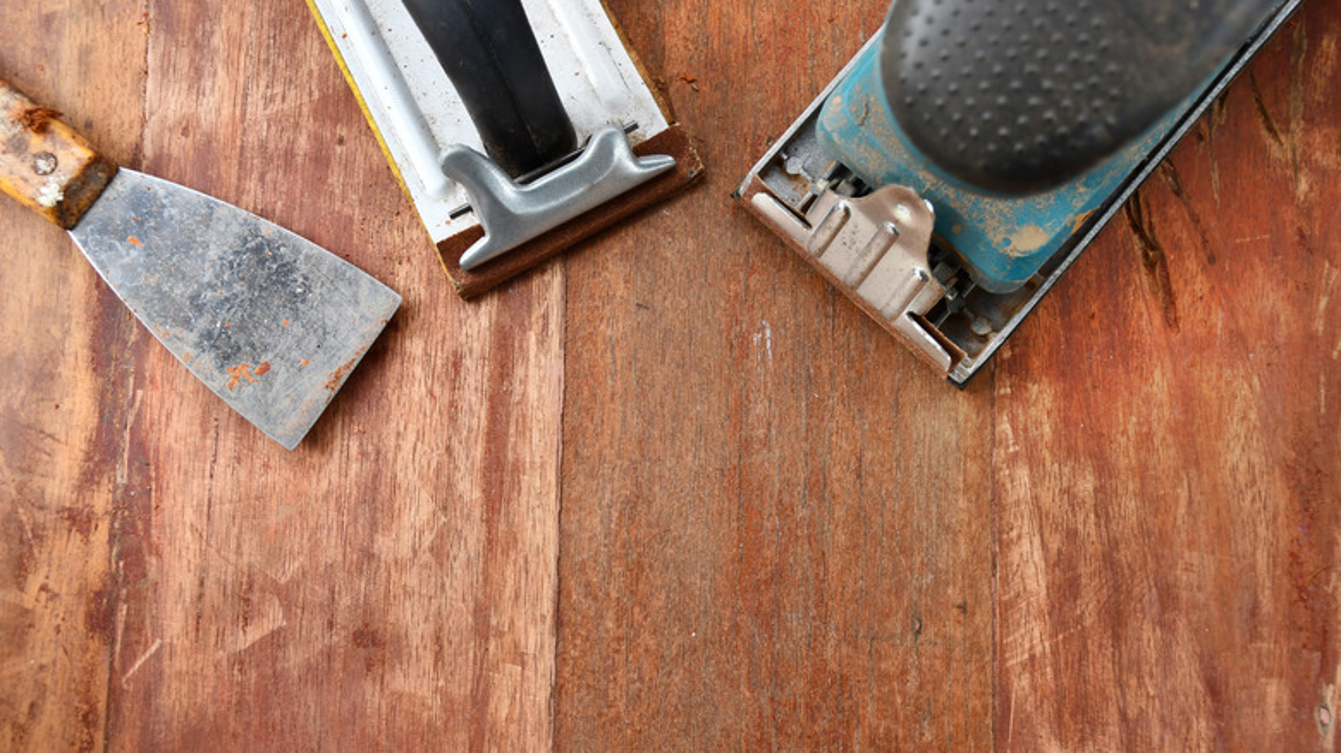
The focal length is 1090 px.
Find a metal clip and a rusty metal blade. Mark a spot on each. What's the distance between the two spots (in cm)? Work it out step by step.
Metal clip: at (545, 191), depth ≈ 33.5 cm
Rusty metal blade: at (236, 299), depth ≈ 35.1 cm
Gap across the image ≈ 10.7 cm
Depth gap = 35.1 − 33.5 = 1.6 cm
Total distance = √(gap across the image² + depth gap²) = √(10.7² + 1.6²) = 10.8 cm
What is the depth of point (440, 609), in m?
0.362
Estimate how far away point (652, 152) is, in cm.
35.1
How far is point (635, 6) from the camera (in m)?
0.362
